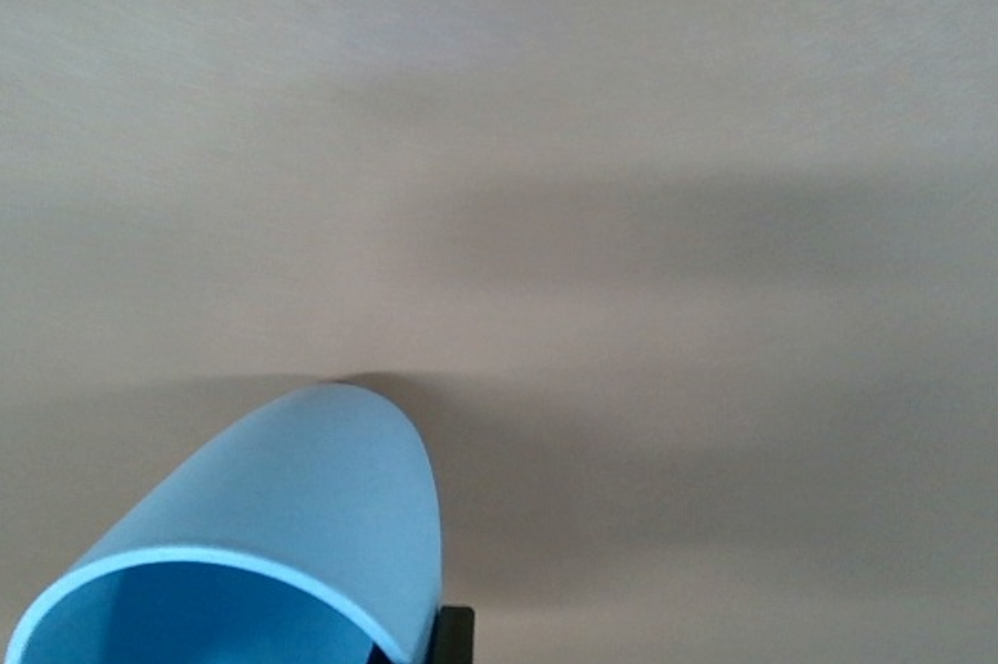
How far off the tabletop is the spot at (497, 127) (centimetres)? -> 0
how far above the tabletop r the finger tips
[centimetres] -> 9
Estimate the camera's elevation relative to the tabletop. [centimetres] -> 22
